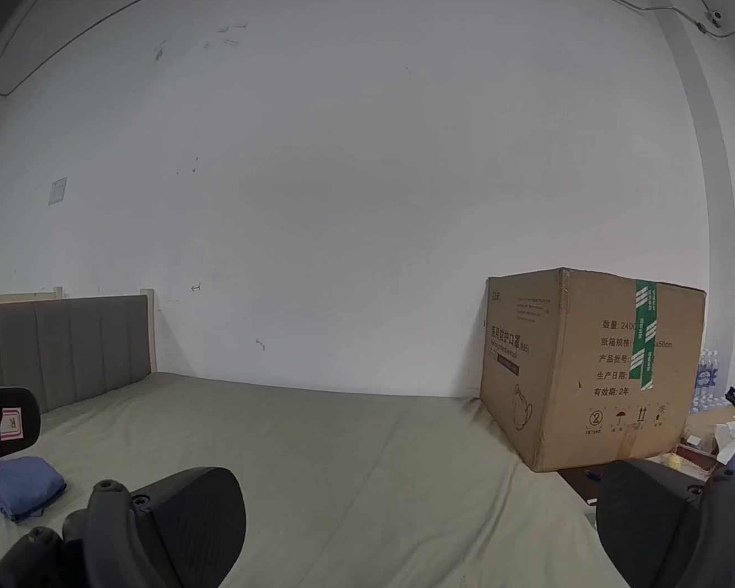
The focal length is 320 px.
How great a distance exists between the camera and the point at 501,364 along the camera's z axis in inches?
38.34

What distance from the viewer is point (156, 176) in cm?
133.1

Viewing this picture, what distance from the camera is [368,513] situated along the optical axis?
0.489 m

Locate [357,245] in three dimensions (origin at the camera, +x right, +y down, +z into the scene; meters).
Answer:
(-0.042, -0.192, 1.249)

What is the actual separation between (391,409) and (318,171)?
3.217ft

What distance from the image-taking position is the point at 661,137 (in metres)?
1.090

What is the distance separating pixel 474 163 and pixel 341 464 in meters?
1.192

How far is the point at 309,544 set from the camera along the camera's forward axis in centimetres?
39.8

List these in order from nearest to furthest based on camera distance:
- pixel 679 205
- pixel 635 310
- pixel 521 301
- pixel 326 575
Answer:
pixel 326 575 → pixel 635 310 → pixel 521 301 → pixel 679 205

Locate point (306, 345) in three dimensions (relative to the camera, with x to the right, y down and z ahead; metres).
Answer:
(-0.250, 0.207, 1.271)

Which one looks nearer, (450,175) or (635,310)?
(635,310)

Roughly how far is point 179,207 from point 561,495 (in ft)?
5.750

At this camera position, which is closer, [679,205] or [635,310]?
[635,310]

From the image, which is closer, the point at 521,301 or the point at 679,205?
the point at 521,301

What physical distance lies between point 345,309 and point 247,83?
1.221m

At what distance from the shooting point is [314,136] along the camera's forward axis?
1.262 m

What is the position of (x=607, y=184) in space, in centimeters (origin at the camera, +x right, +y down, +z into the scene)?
(109.0, -54.4, 113.3)

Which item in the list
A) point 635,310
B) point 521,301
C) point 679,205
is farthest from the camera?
point 679,205

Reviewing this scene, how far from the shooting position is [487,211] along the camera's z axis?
1.195 metres

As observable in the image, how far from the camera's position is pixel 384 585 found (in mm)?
314

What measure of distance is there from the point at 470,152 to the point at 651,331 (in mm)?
976

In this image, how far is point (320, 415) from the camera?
3.214ft

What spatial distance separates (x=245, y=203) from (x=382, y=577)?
4.466ft
